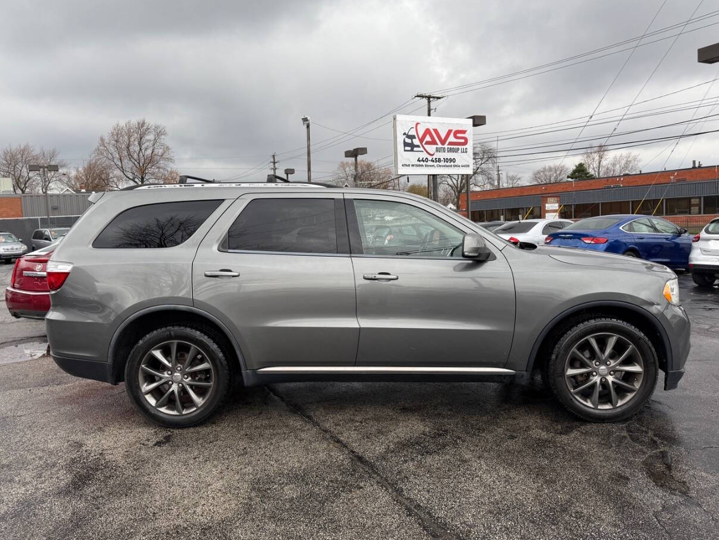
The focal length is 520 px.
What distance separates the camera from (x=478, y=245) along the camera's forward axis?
3.67 meters

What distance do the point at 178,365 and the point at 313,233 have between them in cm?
141

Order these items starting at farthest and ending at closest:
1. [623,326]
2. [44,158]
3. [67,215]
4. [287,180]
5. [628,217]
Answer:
[44,158] > [67,215] > [628,217] > [287,180] > [623,326]

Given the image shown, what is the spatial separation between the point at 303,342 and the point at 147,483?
132 cm

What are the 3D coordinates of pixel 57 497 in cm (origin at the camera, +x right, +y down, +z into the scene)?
(-173, 130, 298)

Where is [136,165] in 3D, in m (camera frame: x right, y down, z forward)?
(-28.96, -13.56, 67.27)

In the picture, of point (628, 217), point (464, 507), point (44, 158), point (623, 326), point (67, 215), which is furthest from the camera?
point (44, 158)

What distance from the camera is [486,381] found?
387 cm

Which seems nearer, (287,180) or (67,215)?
(287,180)

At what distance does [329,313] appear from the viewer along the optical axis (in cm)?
374

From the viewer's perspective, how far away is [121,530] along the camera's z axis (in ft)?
8.71

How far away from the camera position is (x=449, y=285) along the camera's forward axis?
373 centimetres

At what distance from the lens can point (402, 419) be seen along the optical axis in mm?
4056

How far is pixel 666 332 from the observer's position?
3791mm

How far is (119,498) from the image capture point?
2.96m

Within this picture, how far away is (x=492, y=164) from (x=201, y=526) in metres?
71.5

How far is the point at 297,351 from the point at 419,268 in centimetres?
107

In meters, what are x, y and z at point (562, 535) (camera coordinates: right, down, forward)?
(1.00, 1.30, 2.54)

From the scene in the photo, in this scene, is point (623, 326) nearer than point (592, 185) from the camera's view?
Yes

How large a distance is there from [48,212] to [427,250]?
134 feet

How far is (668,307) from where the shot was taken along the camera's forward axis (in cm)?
381

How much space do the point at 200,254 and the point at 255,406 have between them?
1412 mm
